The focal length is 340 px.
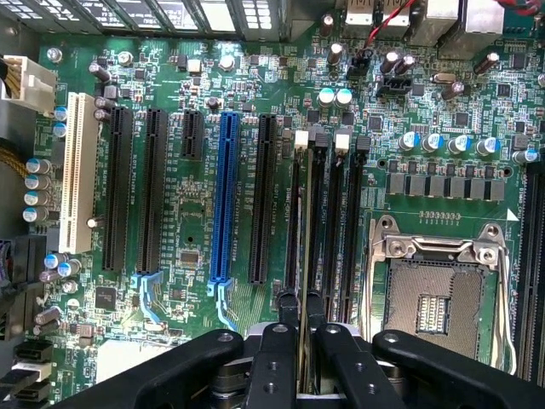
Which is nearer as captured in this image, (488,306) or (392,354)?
(392,354)

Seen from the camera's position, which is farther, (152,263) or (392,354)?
(152,263)

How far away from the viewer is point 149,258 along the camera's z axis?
0.589 ft

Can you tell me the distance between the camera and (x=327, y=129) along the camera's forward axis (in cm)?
18.2

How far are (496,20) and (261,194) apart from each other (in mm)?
134

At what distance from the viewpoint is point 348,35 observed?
0.177 meters

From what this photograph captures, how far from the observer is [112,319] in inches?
7.49

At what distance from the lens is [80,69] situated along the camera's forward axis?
7.45 inches

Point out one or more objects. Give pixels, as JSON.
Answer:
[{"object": "ram", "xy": [299, 362]}]

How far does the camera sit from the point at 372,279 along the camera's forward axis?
0.179 m

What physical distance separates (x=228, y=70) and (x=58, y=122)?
10.2cm

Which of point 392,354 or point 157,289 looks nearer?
point 392,354

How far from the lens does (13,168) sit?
7.21 inches

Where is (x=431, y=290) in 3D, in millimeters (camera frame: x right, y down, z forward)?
(85, 44, 178)

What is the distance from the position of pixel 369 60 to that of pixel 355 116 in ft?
0.096

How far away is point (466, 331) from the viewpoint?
0.582ft

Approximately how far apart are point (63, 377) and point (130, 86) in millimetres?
172

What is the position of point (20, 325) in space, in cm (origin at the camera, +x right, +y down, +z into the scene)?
(-13.4, 6.2, 17.7)
